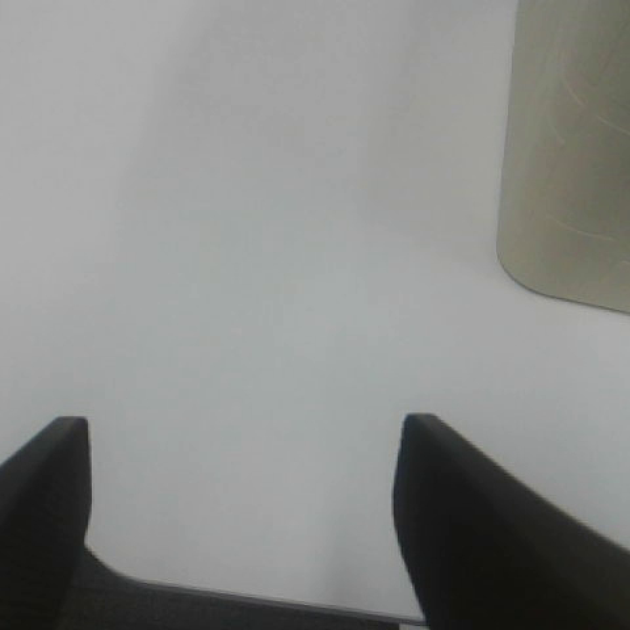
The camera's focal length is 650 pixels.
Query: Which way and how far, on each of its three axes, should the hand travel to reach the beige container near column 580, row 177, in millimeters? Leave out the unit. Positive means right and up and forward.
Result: [161, 13, 200]
